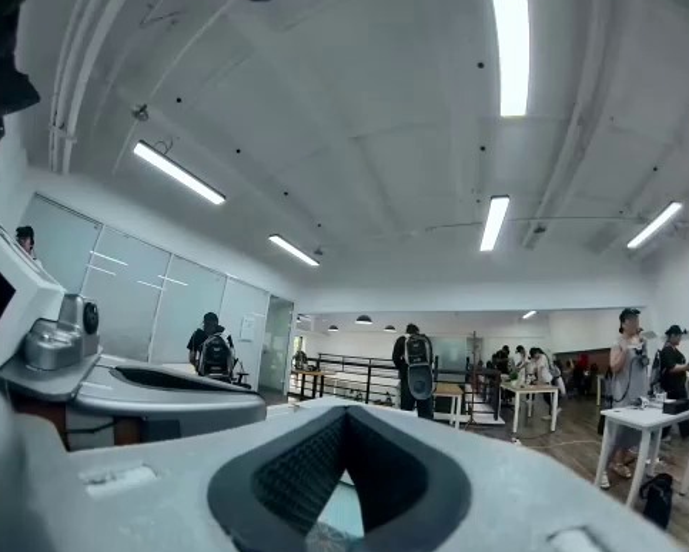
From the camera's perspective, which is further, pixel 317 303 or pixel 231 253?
pixel 317 303

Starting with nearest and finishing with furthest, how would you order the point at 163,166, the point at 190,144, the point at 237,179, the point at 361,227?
the point at 163,166, the point at 190,144, the point at 237,179, the point at 361,227

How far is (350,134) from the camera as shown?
244.1 centimetres

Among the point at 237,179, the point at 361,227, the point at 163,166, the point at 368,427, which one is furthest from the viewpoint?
the point at 361,227

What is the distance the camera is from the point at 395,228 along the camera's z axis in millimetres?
4190

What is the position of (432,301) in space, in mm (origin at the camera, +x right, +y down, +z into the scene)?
(1809, 506, 4177)

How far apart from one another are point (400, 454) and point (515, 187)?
3825mm

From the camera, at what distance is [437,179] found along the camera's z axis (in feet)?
9.482

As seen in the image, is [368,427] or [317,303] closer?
[368,427]

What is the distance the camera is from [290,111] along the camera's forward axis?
216.9 cm

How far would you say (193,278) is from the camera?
10.388 ft

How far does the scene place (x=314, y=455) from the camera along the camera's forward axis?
0.227 feet

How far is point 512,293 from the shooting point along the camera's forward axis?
350.9cm

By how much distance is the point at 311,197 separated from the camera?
359.0 cm

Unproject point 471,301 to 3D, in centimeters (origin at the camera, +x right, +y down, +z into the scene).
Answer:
(250.2, 46.8, 384.5)

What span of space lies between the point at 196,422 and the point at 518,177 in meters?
3.743

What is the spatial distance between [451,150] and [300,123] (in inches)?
73.78

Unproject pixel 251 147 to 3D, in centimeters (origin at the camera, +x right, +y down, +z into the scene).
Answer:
(-125.4, -177.4, 263.4)

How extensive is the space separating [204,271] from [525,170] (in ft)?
16.893

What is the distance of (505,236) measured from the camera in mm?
3596

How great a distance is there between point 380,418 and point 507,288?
470.6 centimetres

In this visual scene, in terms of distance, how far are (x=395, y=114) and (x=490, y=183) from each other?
167.4 cm
